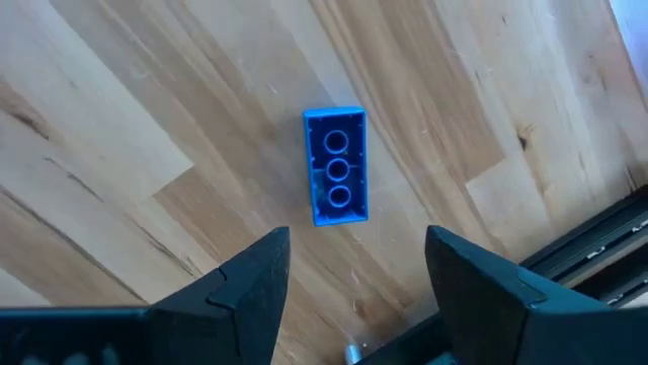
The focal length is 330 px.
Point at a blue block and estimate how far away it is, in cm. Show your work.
Pixel: (334, 125)
Opposite edges: (334, 108), (342, 222)
Apparent size = sqrt((342 - 334)^2 + (222 - 108)^2) = 114 px
True size ≈ 6.6 cm
Distance = focal length * true size / apparent size = 330 * 6.6 / 114 = 19.1 cm
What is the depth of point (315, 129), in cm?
17.7
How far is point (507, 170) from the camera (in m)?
0.23
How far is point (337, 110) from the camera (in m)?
0.18
